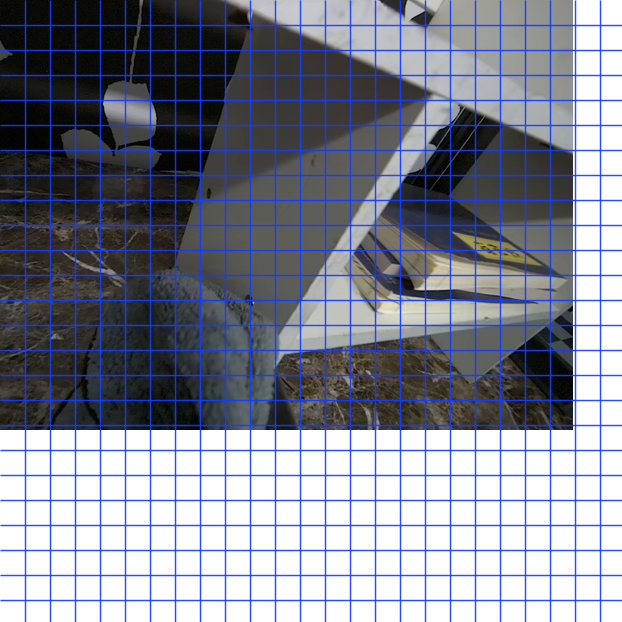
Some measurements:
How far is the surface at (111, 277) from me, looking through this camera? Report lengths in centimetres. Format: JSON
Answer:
{"result_cm": 27.5}
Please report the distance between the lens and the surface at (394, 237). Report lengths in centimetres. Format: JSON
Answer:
{"result_cm": 21.9}
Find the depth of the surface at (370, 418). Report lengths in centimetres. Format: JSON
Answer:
{"result_cm": 29.2}
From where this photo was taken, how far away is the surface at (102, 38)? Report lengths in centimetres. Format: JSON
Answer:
{"result_cm": 34.3}
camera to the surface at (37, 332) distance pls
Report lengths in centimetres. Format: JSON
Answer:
{"result_cm": 21.0}
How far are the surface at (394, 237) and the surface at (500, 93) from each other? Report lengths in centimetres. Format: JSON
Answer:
{"result_cm": 12.3}
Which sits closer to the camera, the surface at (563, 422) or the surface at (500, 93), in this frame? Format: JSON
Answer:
{"result": "surface at (500, 93)"}
